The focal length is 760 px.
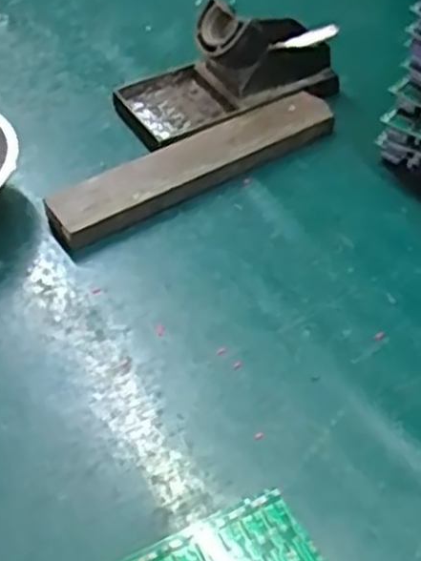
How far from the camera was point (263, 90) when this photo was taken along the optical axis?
525 mm

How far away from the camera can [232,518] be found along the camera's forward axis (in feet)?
1.082

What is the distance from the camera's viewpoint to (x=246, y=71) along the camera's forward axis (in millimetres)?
514

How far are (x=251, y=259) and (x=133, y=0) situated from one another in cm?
30.4

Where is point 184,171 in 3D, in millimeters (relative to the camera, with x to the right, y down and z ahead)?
(-16, -68, 477)

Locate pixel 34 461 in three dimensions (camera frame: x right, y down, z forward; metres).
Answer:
(-0.081, 0.084, 0.359)

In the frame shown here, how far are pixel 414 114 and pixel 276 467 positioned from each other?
0.791 feet

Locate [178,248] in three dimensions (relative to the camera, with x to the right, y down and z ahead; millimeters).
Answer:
(-18, -19, 454)

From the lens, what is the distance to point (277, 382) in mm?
391

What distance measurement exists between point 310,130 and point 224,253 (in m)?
0.117

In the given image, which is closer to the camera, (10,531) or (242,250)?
(10,531)

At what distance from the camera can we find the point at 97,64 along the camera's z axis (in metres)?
0.579

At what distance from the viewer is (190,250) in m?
0.452

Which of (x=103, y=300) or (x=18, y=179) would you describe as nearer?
(x=103, y=300)

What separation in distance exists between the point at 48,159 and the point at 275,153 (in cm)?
15.1

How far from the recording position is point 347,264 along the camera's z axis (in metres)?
0.443

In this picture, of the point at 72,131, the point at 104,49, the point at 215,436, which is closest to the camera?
the point at 215,436

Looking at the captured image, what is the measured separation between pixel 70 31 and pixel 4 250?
23.7 cm

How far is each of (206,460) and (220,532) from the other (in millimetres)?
43

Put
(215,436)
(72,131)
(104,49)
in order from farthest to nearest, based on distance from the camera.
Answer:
(104,49) → (72,131) → (215,436)

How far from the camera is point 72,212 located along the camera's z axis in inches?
17.85

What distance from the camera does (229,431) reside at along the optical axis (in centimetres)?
37.2
